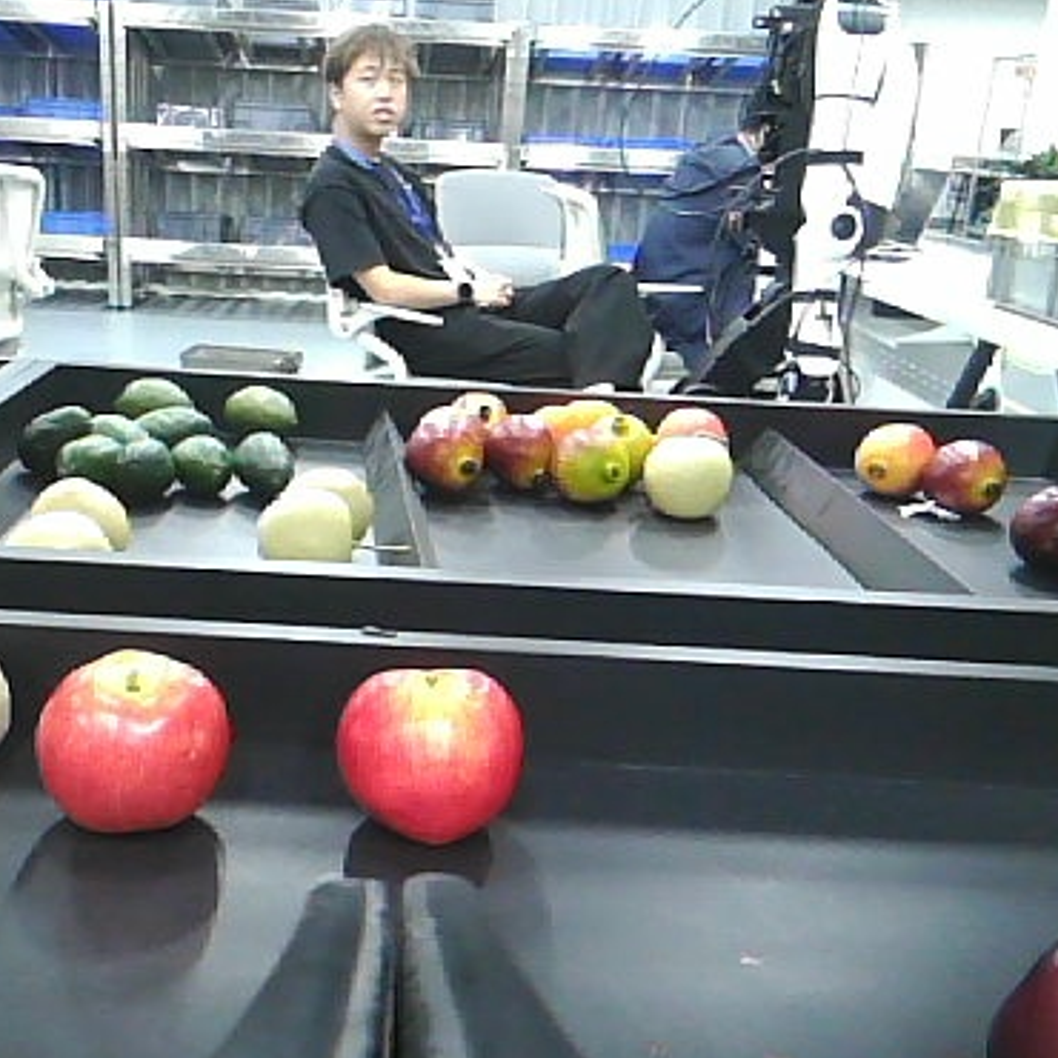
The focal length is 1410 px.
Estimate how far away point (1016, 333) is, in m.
2.298
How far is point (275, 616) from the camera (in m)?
0.942
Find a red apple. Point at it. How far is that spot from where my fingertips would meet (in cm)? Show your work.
Where the fingertips would meet: at (392, 983), depth ≈ 12.0 cm
Red apple: at (427, 739), depth ≈ 71.0 cm
Ahead = object depth − fingertip depth = 71.0 − 12.0 = 59.0 cm
Right of the fingertips ≈ 1.8 cm
Down from the fingertips ≈ 2.4 cm
Straight-line distance = √(ahead² + right² + down²) = √(59.0² + 1.8² + 2.4²) = 59.1 cm
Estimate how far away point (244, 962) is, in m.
0.635
